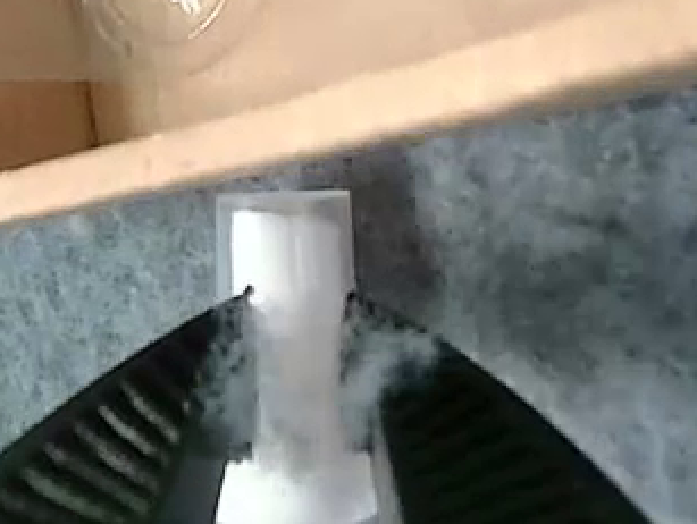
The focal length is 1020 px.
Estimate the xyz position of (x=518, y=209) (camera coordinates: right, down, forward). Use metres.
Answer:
(0.021, -0.007, 0.130)

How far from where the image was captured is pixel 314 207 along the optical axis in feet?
0.420

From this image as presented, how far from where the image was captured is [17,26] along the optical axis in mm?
157

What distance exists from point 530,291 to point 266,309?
0.108 feet

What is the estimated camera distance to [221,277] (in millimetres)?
158

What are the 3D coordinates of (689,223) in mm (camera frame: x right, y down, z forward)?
(38, -4, 118)

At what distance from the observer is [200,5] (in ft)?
0.505

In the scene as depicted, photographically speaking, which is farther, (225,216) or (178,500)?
(225,216)

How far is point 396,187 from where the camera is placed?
0.459 ft

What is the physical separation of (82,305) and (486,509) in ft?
0.344

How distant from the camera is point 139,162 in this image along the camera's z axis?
0.109m

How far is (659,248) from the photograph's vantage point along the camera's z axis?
0.120m

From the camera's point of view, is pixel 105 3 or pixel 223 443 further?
pixel 105 3

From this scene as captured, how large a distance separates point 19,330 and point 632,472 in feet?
0.389

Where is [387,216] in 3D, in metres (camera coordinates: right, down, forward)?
(0.005, -0.006, 0.141)

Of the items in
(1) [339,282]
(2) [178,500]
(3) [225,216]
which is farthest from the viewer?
(3) [225,216]

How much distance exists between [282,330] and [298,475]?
0.67 inches

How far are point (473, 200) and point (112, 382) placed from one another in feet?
0.167

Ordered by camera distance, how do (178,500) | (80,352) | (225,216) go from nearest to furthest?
(178,500)
(225,216)
(80,352)

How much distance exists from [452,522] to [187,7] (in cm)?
9.3

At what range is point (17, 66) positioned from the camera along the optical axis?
0.158 m

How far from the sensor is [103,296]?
0.179 m

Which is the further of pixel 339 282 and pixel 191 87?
pixel 191 87
